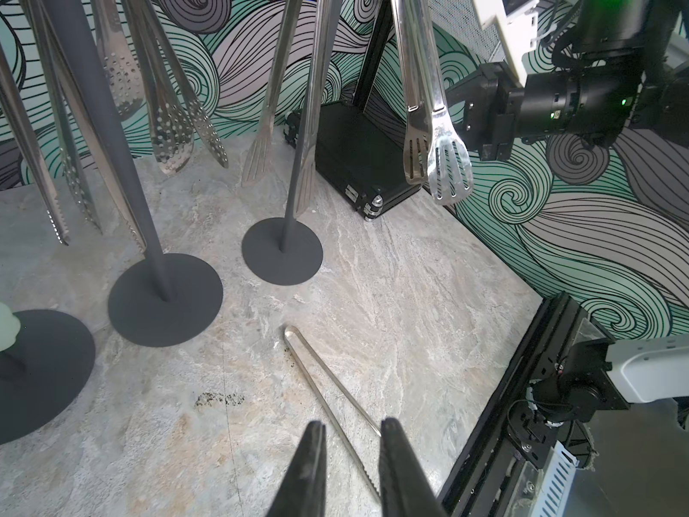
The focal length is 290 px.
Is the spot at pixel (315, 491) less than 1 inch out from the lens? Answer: nope
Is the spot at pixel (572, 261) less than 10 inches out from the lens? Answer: nope
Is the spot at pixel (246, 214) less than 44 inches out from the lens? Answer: yep
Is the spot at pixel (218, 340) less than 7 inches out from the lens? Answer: nope
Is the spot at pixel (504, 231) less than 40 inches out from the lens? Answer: yep
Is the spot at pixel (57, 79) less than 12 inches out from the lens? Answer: yep
